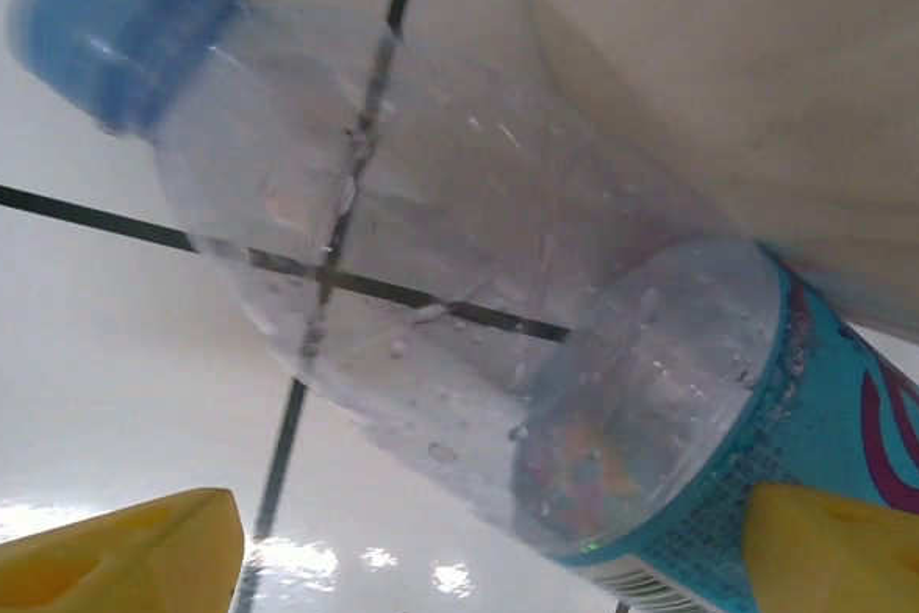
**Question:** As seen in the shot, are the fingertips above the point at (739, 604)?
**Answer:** yes

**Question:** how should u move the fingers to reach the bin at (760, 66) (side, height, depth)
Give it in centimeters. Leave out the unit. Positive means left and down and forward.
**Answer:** (-3.3, -6.3, +1.2)

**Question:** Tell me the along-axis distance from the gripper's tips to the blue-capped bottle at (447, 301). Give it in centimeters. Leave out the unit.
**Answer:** 6.2

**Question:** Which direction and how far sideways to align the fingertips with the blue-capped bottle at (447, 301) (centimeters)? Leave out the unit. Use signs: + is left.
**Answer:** +0.9

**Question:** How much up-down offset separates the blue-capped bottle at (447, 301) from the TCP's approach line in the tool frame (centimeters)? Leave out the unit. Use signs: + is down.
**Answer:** -0.5

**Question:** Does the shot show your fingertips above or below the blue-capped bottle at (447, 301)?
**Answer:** below

